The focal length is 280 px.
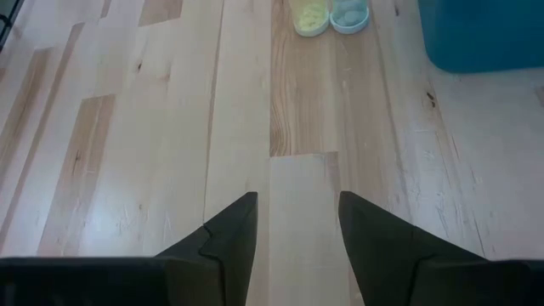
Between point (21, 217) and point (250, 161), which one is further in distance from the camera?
point (21, 217)

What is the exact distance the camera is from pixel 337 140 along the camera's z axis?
0.174 metres

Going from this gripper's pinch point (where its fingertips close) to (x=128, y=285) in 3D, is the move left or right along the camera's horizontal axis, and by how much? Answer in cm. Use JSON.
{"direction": "left", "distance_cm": 3.0}

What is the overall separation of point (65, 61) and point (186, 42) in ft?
0.450

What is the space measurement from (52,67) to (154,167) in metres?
0.185

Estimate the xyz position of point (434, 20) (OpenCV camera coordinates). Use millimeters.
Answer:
(87, -73, 148)

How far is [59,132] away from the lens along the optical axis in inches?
9.49

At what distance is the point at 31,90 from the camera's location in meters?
0.272

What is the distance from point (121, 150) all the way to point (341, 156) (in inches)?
6.59

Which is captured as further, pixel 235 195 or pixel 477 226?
pixel 235 195

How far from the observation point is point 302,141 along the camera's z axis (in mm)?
180

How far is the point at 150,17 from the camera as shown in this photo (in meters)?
0.266

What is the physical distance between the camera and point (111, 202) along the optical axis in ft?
0.658

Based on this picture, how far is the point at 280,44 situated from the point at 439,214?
6.22 inches

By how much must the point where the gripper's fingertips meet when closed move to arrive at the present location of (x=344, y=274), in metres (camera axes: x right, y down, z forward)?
(0.027, 0.045, 0.038)

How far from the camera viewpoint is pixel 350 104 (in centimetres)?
18.1

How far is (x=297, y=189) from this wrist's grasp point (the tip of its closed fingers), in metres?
0.061

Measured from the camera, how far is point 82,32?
0.937 ft

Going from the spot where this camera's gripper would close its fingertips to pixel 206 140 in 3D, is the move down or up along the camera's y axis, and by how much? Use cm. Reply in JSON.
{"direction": "up", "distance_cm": 2.9}

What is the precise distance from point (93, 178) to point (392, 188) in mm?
213

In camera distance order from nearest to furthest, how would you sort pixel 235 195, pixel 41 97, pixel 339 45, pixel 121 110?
pixel 235 195 → pixel 339 45 → pixel 121 110 → pixel 41 97

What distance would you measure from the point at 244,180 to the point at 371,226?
112 millimetres

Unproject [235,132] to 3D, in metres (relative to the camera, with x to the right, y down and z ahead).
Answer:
(-0.027, -0.016, 0.196)

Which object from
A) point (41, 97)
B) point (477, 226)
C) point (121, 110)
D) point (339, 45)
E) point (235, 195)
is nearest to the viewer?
point (477, 226)

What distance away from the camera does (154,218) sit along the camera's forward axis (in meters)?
0.187

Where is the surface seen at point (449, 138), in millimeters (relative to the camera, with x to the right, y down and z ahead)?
(100, -9, 157)

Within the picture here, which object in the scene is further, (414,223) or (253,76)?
(253,76)
